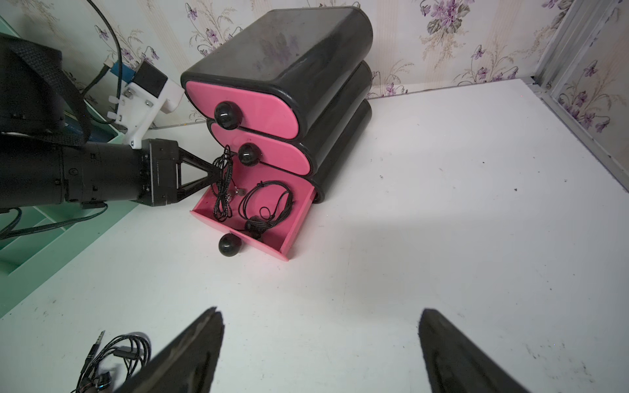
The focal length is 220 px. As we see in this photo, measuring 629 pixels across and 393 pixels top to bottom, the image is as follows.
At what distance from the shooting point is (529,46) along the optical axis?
16.99 inches

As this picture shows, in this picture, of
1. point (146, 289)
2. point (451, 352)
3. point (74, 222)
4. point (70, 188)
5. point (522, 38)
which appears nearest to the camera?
point (451, 352)

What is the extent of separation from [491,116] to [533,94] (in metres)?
0.100

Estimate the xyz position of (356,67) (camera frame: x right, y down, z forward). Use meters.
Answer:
(0.059, -0.173, 0.323)

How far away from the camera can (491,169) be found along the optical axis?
33.2cm

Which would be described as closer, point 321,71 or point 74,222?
point 321,71

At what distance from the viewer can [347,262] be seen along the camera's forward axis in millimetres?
291

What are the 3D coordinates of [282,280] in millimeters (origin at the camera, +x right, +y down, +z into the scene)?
(-45, 105, 293)

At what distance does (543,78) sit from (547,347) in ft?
1.626

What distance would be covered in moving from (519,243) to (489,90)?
31.3 cm

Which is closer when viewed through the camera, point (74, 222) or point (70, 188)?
point (70, 188)

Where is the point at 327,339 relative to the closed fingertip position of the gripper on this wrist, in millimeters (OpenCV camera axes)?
(12, 99, 150)

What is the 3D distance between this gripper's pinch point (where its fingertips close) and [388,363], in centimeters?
18.4

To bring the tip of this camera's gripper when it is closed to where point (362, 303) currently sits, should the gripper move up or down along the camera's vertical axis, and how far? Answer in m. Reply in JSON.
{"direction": "down", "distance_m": 0.068}

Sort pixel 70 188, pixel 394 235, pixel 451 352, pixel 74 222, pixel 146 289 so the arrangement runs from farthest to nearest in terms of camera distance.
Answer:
pixel 74 222 → pixel 146 289 → pixel 394 235 → pixel 70 188 → pixel 451 352

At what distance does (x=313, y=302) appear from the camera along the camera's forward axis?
0.270m

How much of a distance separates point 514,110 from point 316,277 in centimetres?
44.0

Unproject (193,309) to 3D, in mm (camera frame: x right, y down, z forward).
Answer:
(-162, 141, 291)

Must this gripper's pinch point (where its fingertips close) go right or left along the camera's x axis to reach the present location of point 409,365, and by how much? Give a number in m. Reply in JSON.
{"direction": "right", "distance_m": 0.092}

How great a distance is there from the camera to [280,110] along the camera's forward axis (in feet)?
0.743

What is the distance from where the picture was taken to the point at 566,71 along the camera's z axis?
0.422 metres

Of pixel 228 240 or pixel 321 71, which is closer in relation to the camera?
pixel 321 71

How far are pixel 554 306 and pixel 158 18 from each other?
2.419 feet

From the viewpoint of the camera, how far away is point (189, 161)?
0.959 ft

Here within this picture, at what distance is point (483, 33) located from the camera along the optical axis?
1.382 ft

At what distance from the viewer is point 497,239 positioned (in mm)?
273

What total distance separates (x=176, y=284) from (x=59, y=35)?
0.574m
